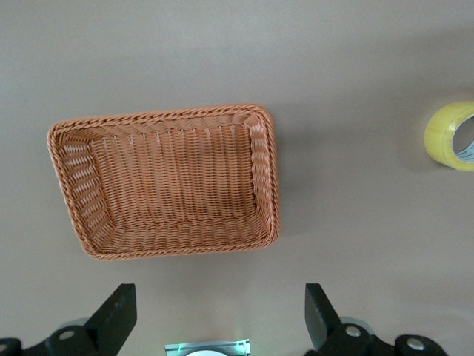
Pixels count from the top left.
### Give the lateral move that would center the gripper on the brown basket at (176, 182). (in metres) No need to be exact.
Left 0.10 m

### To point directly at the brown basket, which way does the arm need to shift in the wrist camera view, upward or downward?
Up

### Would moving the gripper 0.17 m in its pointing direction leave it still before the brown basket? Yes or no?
Yes

